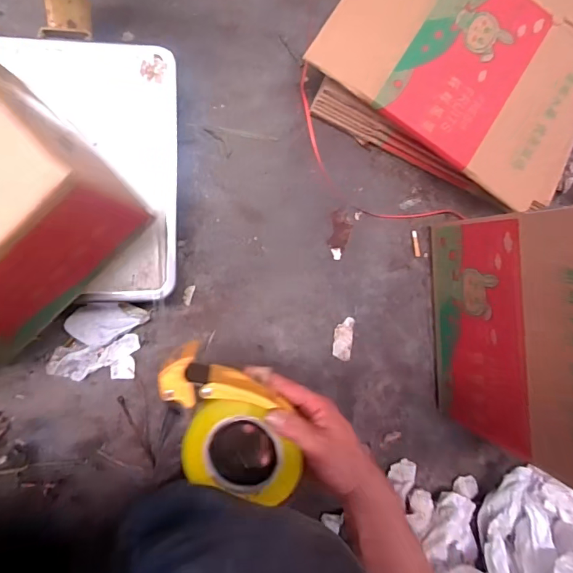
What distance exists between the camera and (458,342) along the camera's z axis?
678mm

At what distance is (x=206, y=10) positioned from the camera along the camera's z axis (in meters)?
0.626

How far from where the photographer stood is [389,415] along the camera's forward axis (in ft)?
2.420

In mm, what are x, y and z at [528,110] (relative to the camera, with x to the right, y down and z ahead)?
(385, -286, 693)

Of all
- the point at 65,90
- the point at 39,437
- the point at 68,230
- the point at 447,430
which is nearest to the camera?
the point at 68,230

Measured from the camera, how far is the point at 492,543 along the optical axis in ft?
2.446

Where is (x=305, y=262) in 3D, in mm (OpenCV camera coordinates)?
(28, -43, 694)

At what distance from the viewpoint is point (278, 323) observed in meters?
0.689

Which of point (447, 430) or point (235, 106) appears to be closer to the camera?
point (235, 106)

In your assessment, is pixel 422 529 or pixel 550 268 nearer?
pixel 550 268

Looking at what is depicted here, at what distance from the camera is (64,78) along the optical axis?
1.641 feet

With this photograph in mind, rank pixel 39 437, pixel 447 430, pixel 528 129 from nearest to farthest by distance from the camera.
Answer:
1. pixel 39 437
2. pixel 528 129
3. pixel 447 430

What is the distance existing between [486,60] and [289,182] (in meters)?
0.346

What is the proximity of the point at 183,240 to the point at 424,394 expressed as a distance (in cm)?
46.5

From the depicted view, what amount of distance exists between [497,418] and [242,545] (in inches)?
17.98

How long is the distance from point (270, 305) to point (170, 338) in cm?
16.1

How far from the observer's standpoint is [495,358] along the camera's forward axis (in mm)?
608

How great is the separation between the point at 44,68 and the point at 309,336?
21.12 inches

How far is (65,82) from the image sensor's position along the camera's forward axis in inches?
19.73

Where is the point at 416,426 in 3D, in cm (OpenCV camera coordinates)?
(20.3, 21.6, 74.8)

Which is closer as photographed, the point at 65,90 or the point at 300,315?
the point at 65,90

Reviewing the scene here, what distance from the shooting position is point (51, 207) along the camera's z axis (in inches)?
11.00

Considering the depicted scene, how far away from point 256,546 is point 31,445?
50.3 centimetres
